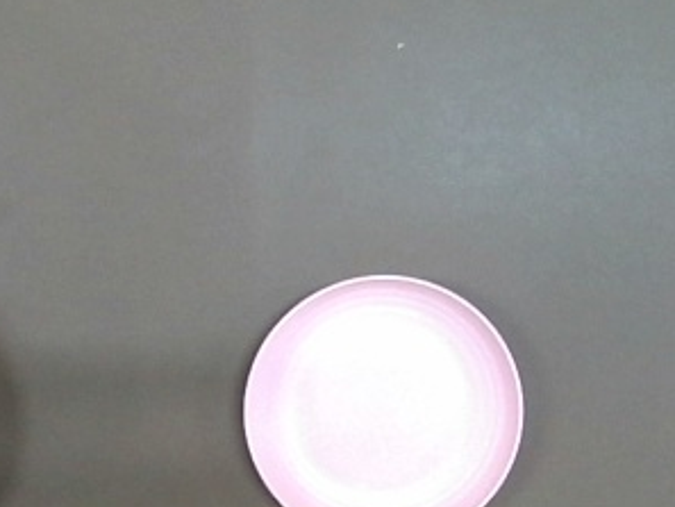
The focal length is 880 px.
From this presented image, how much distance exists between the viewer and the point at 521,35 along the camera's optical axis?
631 mm

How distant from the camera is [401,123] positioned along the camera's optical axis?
0.632 meters

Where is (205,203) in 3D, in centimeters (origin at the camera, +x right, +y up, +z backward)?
(-9.5, 3.5, -63.4)

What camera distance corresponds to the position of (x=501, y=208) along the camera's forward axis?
633 mm

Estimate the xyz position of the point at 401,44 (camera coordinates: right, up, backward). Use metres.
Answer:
(0.043, 0.143, -0.631)

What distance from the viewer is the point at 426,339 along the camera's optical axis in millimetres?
626

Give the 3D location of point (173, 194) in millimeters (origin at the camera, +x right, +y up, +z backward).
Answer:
(-118, 42, -634)

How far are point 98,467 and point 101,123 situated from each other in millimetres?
252

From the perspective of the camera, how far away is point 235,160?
633mm

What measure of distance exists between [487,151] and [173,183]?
0.222 metres

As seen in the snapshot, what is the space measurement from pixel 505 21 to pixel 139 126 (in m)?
0.264

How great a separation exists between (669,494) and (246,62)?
43.4 cm

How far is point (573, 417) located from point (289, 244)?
240 mm

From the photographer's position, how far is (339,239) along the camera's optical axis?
634mm

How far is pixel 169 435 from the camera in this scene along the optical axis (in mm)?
638

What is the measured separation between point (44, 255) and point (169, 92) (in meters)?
0.149

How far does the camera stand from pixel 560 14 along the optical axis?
63.0cm

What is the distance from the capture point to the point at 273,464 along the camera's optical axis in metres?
0.617
